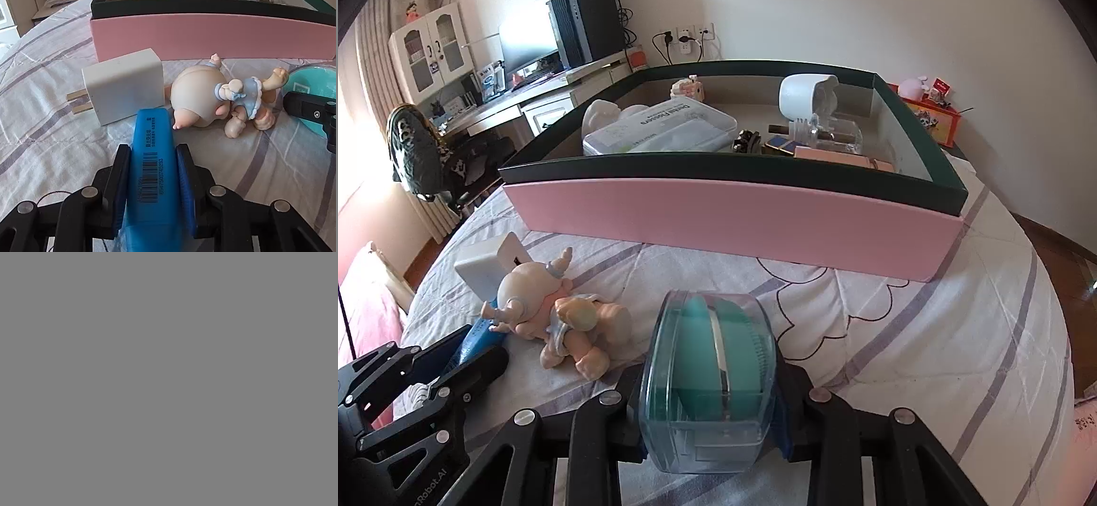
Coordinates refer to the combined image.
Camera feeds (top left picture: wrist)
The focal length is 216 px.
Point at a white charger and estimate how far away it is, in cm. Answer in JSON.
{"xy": [123, 86], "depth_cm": 13.2}
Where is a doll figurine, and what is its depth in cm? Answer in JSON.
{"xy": [221, 100], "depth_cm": 12.1}
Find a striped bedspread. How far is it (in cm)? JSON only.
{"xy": [23, 117], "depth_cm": 14.7}
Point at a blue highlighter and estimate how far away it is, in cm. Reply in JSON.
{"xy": [152, 194], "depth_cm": 9.1}
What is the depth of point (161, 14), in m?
0.164
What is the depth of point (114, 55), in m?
0.190
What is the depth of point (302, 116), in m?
0.128
